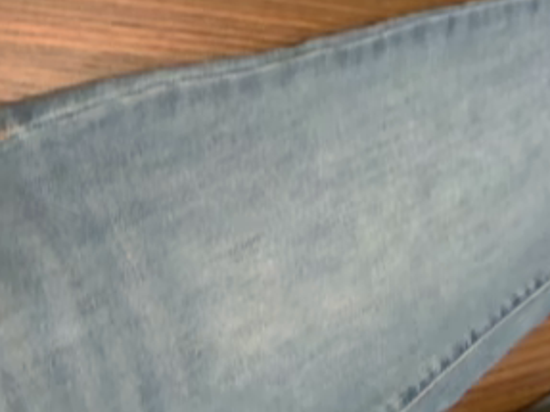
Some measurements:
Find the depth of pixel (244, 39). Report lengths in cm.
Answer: 27.8
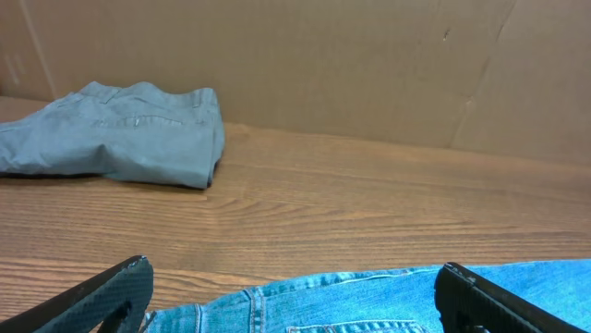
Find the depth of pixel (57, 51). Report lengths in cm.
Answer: 52.8
